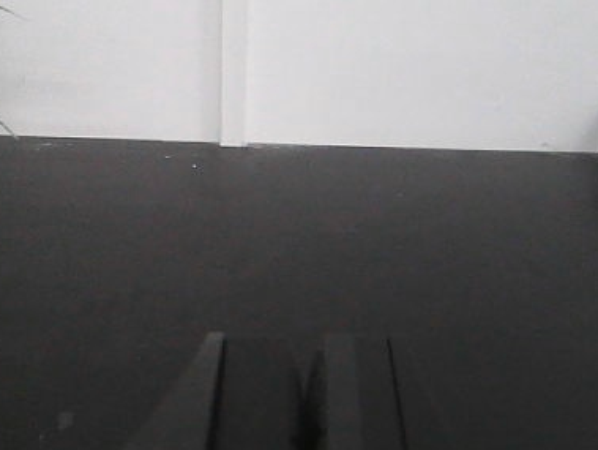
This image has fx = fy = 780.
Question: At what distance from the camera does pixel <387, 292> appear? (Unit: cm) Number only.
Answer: 54.5

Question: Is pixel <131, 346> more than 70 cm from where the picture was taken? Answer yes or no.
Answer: no

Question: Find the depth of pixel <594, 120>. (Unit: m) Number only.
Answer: 0.879

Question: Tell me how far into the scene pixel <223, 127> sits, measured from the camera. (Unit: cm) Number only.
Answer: 84.6

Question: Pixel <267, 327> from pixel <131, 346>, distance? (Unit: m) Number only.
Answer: 0.083

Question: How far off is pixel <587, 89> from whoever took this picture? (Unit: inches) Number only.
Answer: 34.0

